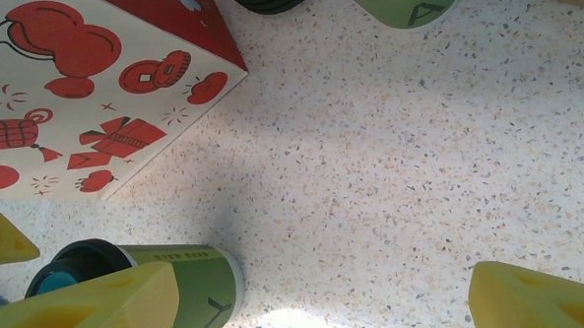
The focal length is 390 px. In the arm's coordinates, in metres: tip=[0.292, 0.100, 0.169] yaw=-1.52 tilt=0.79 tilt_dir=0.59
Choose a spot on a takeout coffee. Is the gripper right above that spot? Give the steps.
Takeout coffee: at (192, 292)
Where the gripper would land: (442, 239)
Offset right in the image ~ -0.145 m
Offset up in the image ~ -0.032 m
Image right, in the arm's axes = (cos(yaw), sin(yaw)) = (cos(-1.52), sin(-1.52)) = (0.051, -0.999)
Image up, in the arm's axes = (-sin(yaw), cos(yaw)) = (0.999, 0.051)
Move = offset right * image right + offset up * image up = -0.145 * (0.051, -0.999) + (-0.032) * (0.999, 0.051) = (-0.039, 0.143) m
Goal = tip + move = (0.292, 0.100) + (-0.039, 0.143) = (0.253, 0.243) m
Distance to move = sqrt((-0.039)**2 + 0.143**2) = 0.148 m
Lined up (within 0.02 m)? 0.148 >= 0.02, so no
